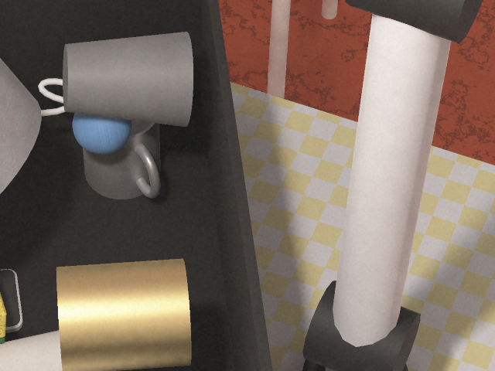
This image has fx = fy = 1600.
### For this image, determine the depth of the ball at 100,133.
about 1.51 meters

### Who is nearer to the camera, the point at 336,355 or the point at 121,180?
the point at 336,355

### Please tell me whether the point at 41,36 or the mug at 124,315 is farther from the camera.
the point at 41,36

